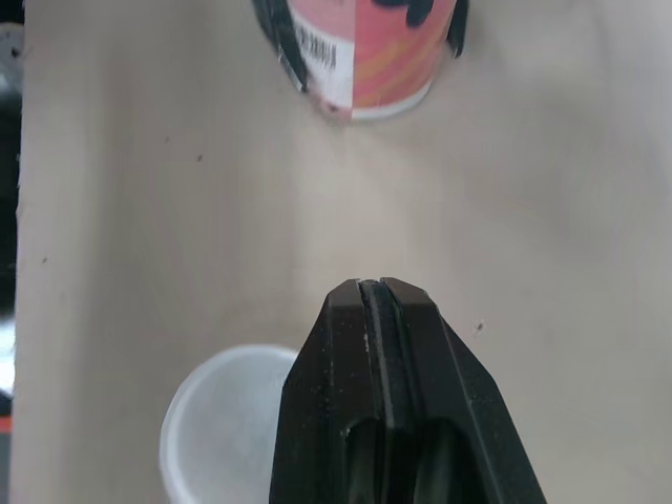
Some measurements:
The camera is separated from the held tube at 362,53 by 14.4 cm.
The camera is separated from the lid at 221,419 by 15.0 cm.
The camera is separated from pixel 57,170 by 17.5 cm.
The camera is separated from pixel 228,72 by 18.7 cm.
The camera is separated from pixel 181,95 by 18.4 cm.
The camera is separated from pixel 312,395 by 6.2 cm.
